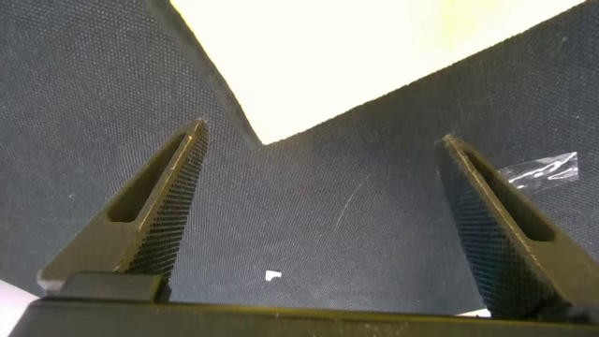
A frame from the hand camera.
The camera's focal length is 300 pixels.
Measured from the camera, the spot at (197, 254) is 25 cm away.
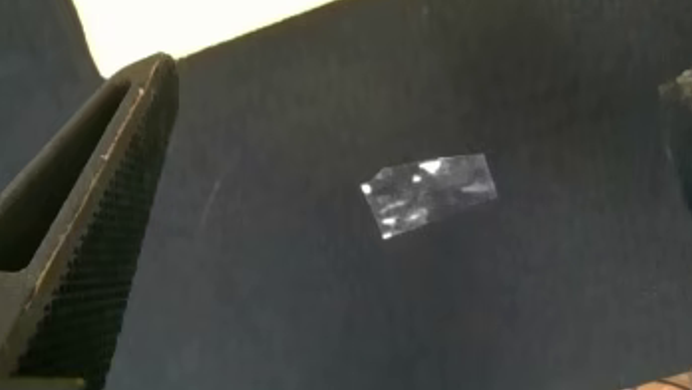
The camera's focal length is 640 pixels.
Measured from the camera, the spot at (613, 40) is 26 cm away.
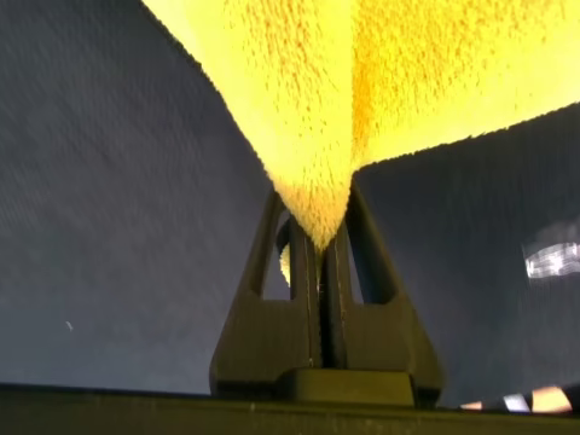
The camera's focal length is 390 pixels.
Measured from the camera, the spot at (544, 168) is 14 cm away.
